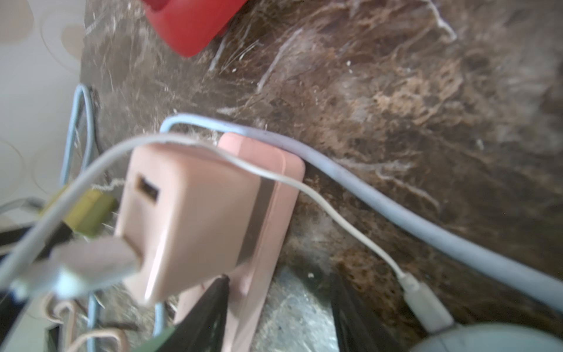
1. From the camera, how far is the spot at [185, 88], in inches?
6.7
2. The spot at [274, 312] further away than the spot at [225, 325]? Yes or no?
Yes
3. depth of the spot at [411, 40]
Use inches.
3.3
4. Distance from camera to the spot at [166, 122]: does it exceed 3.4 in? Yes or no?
Yes
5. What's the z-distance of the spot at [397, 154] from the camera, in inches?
3.4
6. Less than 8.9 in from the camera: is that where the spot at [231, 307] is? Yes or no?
Yes
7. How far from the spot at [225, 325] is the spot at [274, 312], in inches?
1.4
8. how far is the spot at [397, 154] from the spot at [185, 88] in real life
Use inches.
6.6
